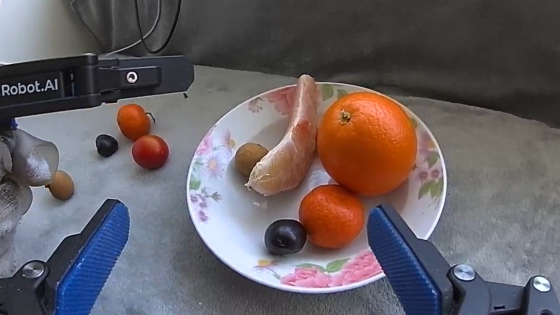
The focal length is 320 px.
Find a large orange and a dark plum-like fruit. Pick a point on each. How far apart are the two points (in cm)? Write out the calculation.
Large orange: at (368, 143), depth: about 16.6 cm
Dark plum-like fruit: at (284, 236), depth: about 17.2 cm
Offset across the image: about 7.0 cm
Depth offset = 17.2 - 16.6 = 0.6 cm
Straight-line distance = sqrt(offset across the image^2 + depth offset^2) = sqrt(7.0^2 + 0.6^2) = 7.0 cm
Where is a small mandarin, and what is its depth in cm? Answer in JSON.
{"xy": [332, 215], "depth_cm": 17.2}
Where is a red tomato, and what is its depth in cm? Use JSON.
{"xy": [150, 151], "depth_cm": 26.8}
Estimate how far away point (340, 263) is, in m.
0.16
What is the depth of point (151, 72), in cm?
14.2
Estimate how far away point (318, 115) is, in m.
0.26
